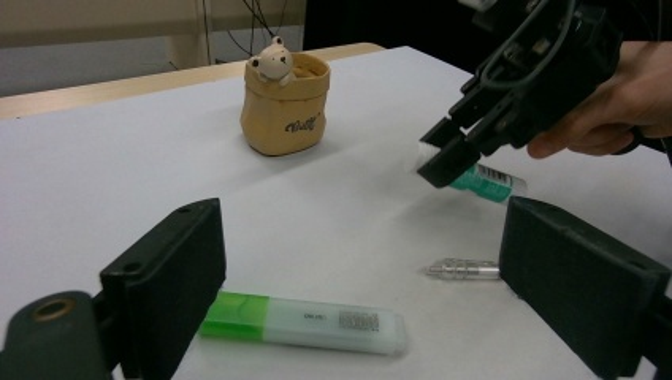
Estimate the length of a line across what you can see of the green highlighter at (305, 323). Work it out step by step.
True span ≈ 2.4 cm
Opposite edges: (303, 346), (307, 302)
Span in the image = √((307 − 303)² + (346 − 302)²) = 44 px
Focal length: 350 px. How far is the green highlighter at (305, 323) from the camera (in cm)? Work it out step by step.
Depth = focal length × true span / span in the image = 350 × 2.4 / 44 = 19.1 cm
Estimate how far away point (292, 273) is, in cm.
23.5
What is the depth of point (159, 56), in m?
2.166
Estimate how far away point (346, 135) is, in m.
0.384
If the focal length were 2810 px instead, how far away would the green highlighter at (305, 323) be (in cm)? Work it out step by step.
Depth = focal length × true span / span in the image = 2810 × 2.4 / 44 = 153.3 cm
